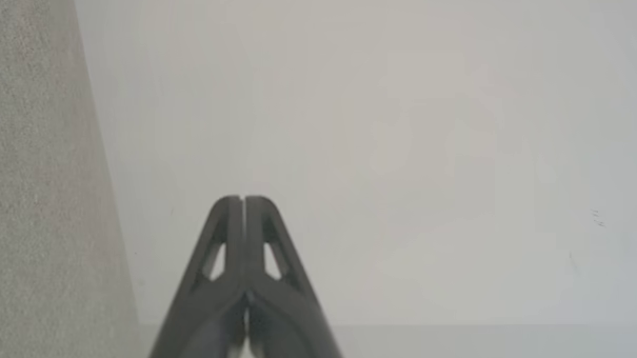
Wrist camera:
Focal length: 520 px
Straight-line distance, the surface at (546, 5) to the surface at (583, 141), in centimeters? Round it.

17 cm

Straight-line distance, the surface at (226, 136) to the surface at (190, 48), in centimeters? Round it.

12 cm

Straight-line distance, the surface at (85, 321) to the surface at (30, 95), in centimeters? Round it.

17 cm

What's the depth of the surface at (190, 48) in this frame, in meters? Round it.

0.57 m

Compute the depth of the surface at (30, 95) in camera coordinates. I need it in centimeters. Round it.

27 cm

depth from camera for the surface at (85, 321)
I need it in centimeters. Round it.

36 cm

